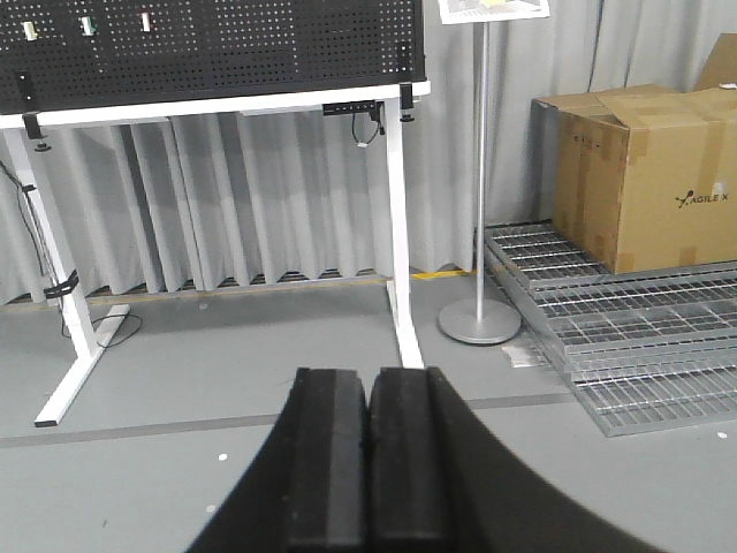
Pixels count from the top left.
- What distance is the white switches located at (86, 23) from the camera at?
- 127.6 centimetres
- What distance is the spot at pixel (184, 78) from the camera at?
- 133.7 centimetres
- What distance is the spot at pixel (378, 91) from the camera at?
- 134.8 centimetres
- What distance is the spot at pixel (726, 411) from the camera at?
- 144.4 centimetres
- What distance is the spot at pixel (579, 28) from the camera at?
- 213.7 centimetres
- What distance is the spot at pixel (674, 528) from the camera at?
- 116.2 centimetres
